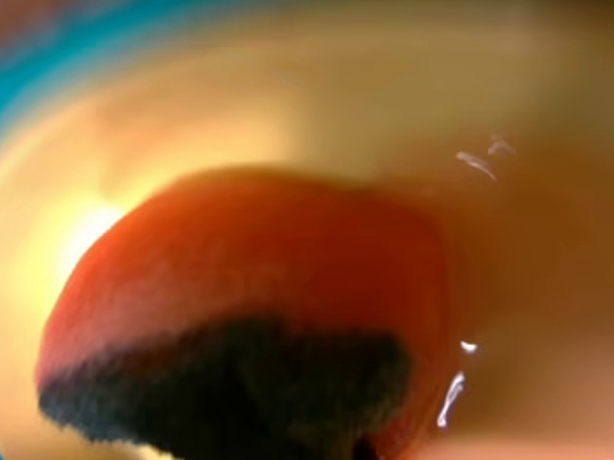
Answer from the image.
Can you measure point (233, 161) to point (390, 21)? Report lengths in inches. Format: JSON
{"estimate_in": 1.4}
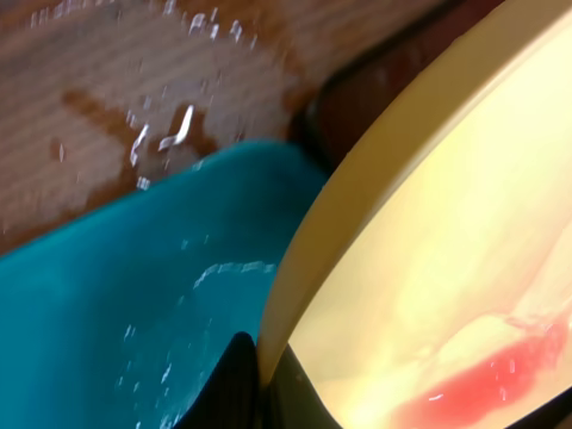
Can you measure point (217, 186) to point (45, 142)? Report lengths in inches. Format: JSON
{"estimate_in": 3.7}
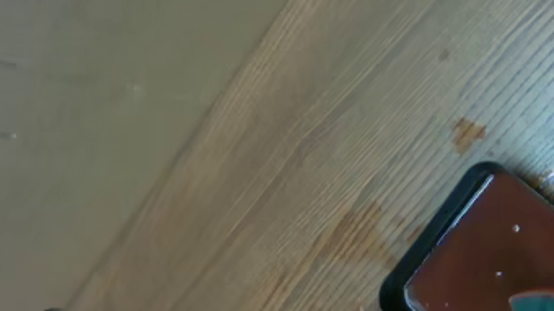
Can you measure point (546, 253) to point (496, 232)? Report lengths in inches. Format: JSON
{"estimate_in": 1.9}
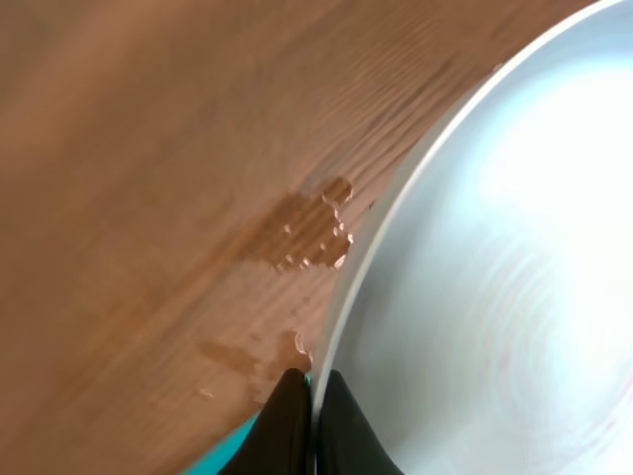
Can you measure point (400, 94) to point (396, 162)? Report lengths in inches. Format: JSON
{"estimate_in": 2.0}
